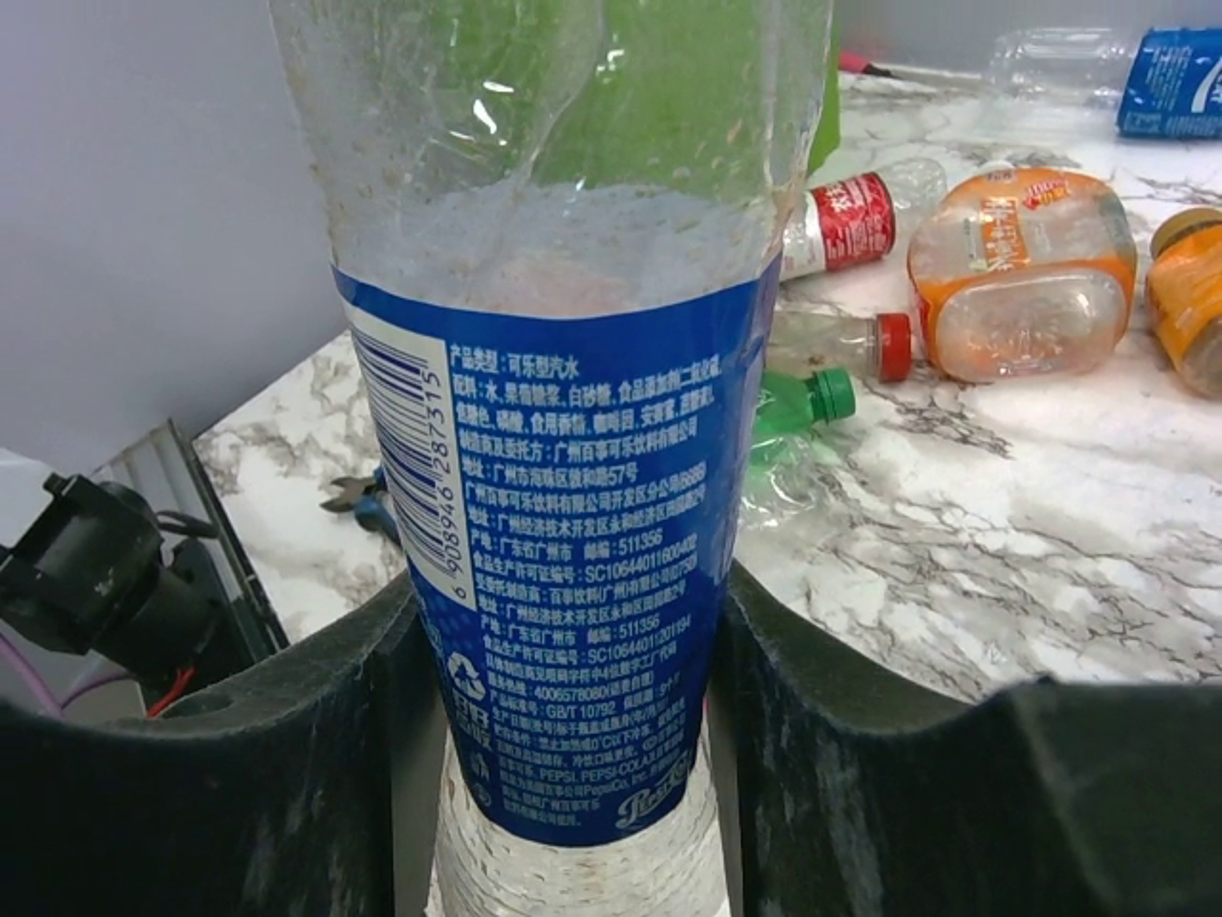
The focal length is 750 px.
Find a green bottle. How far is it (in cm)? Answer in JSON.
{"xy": [791, 405], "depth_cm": 42.4}
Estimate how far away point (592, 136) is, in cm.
6.5
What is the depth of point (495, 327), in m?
0.07
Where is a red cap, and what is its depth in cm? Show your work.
Location: (892, 325)
Endpoints: (893, 313), (896, 380)
Size in the image = √((896 − 893)² + (380 − 313)²) = 67 px
Physical size ≈ 4.0 cm
Depth = focal length × physical size ÷ size in the image = 750 × 4.0 ÷ 67 = 44.8 cm
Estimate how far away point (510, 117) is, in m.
0.07
